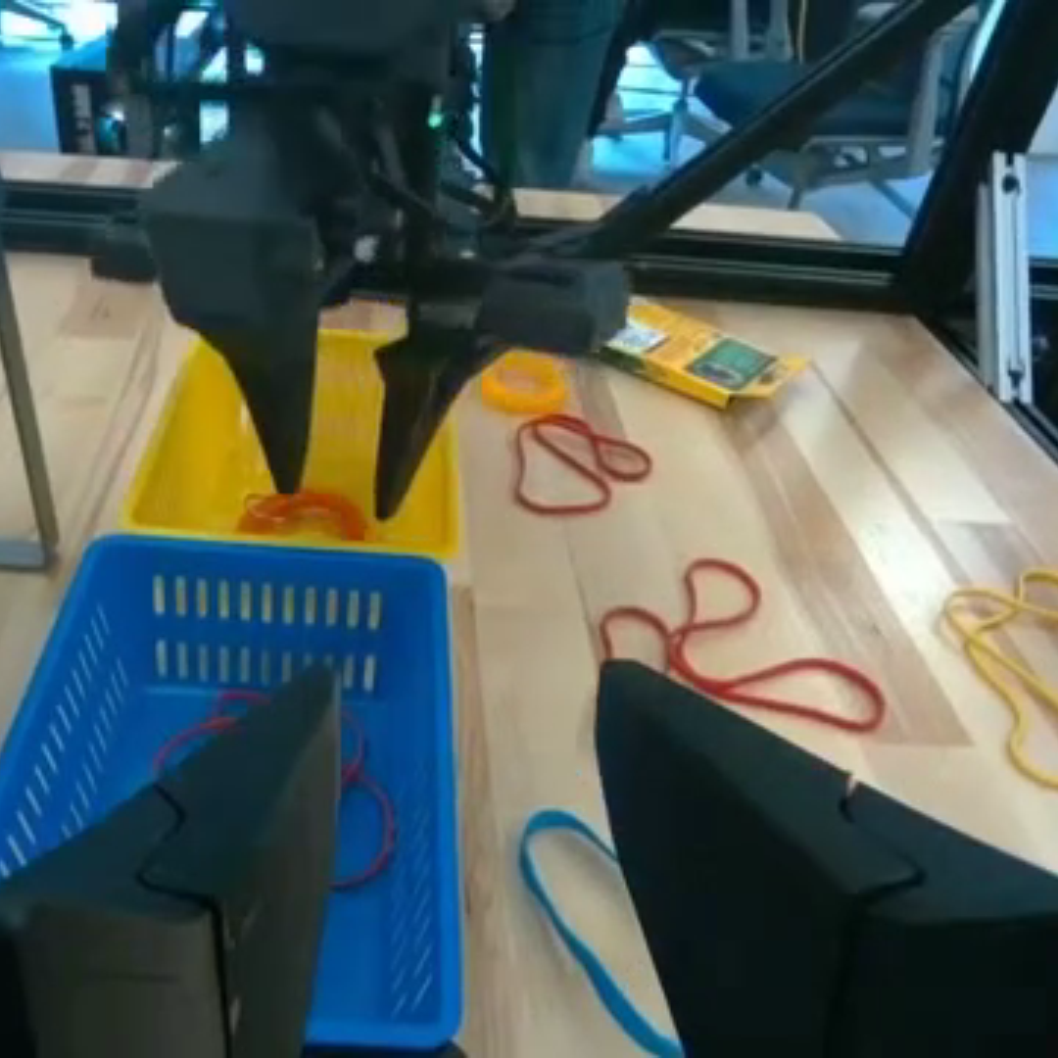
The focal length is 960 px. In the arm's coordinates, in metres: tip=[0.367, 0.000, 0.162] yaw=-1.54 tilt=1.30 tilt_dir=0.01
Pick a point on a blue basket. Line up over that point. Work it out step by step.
Blue basket: pixel (195, 618)
Spot straight below the gripper: below the picture
Error right in the picture ≈ -0.068 m
Error up in the picture ≈ 0.164 m
Picture right, in the arm's axes = (cos(yaw), sin(yaw)) = (cos(-1.54), sin(-1.54)) = (0.031, -1.000)
Picture up, in the arm's axes = (-sin(yaw), cos(yaw)) = (1.000, 0.031)
Move = error right × picture right + error up × picture up = -0.068 × (0.031, -1.000) + 0.164 × (1.000, 0.031) = (0.162, 0.073) m
New position = tip + move = (0.367, 0.000) + (0.162, 0.073) = (0.529, 0.073) m
Length of the move = √(0.162² + 0.073²) = 0.178 m
Lined up before moving (within 0.02 m)? 0.178 ≥ 0.02, so no
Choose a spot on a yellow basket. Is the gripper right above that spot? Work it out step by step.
Yellow basket: pixel (201, 474)
Spot straight below the gripper: below the picture
Error right in the picture ≈ -0.082 m
Error up in the picture ≈ 0.261 m
Picture right, in the arm's axes = (cos(yaw), sin(yaw)) = (cos(-1.54), sin(-1.54)) = (0.031, -1.000)
Picture up, in the arm's axes = (-sin(yaw), cos(yaw)) = (1.000, 0.031)
Move = error right × picture right + error up × picture up = -0.082 × (0.031, -1.000) + 0.261 × (1.000, 0.031) = (0.258, 0.090) m
New position = tip + move = (0.367, 0.000) + (0.258, 0.090) = (0.625, 0.090) m
Length of the move = √(0.258² + 0.090²) = 0.273 m
Lined up (within 0.02 m)? 0.273 ≥ 0.02, so no
